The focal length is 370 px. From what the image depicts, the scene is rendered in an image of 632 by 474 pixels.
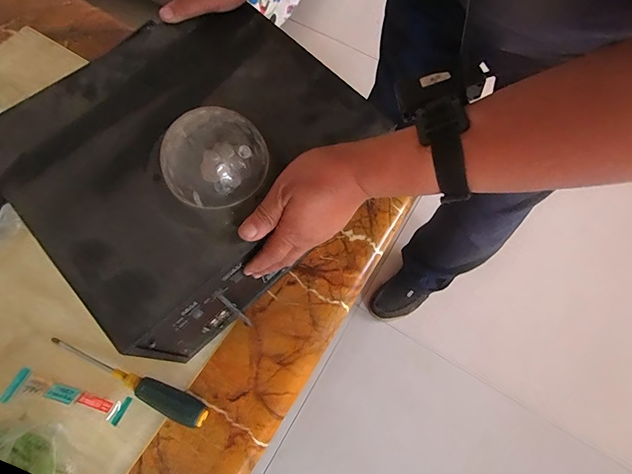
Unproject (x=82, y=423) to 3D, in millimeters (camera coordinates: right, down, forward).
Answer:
(-280, 223, 448)

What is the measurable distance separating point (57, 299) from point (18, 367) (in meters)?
0.091

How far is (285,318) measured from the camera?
50.5 cm

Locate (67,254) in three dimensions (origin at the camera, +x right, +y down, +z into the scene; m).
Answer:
(-0.221, 0.015, 0.329)

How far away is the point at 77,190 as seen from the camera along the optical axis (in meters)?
0.350

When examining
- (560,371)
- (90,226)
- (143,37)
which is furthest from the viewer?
(560,371)

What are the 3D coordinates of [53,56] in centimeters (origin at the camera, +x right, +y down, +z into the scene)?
(-49.0, -33.7, 68.3)

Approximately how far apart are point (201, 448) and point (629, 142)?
0.498 meters

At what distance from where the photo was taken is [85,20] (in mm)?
689

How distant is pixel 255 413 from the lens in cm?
46.0

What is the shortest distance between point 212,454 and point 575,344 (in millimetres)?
1019

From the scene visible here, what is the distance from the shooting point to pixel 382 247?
560 millimetres

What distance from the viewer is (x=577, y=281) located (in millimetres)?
1130

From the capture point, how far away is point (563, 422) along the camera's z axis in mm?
947

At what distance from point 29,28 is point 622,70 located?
2.954ft

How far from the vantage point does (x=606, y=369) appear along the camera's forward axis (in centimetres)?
99.6

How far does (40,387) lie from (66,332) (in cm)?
6.7

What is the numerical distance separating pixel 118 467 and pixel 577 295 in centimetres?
120.8

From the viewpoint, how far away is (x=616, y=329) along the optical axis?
1044 millimetres

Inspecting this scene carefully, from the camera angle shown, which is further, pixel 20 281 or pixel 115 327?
pixel 20 281

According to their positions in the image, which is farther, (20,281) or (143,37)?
(20,281)

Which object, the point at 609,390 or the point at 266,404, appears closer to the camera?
the point at 266,404

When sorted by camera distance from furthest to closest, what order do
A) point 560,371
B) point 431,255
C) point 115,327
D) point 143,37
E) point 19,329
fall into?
point 560,371 > point 431,255 > point 19,329 > point 143,37 > point 115,327
